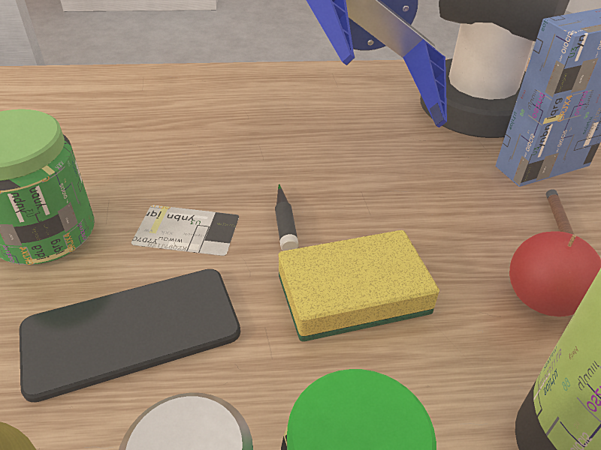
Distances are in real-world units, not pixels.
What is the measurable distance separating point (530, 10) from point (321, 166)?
0.248 metres

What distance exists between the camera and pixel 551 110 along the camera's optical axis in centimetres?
49.3

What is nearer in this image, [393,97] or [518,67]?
[518,67]

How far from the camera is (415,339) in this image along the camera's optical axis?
413 mm

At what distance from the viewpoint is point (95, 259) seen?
18.39 inches

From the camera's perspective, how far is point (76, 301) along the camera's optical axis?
1.420 ft

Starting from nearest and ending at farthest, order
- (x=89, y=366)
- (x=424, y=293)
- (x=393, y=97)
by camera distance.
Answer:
(x=89, y=366), (x=424, y=293), (x=393, y=97)

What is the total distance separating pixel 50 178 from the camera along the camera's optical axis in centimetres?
41.6

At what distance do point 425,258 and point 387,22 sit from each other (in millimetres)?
199

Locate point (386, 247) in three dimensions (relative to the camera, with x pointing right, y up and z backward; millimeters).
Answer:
(70, -18, -444)

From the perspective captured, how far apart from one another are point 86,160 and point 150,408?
0.405m

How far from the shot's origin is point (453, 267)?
0.468 m

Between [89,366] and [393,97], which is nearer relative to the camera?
[89,366]

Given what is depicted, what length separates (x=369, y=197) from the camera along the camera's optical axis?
53.4cm

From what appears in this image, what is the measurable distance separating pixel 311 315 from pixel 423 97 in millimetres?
191

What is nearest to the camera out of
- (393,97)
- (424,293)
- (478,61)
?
(424,293)

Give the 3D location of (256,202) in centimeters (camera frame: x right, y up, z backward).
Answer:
(-4.2, 2.2, -52.6)

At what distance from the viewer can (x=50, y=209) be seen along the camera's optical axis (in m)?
0.428

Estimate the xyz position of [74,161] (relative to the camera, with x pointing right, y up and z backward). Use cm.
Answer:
(-18.4, 5.2, -44.5)

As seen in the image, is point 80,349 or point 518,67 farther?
point 518,67

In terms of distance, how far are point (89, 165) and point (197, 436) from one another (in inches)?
16.40

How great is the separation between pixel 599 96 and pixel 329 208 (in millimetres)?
271

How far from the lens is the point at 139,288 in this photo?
43.4 cm
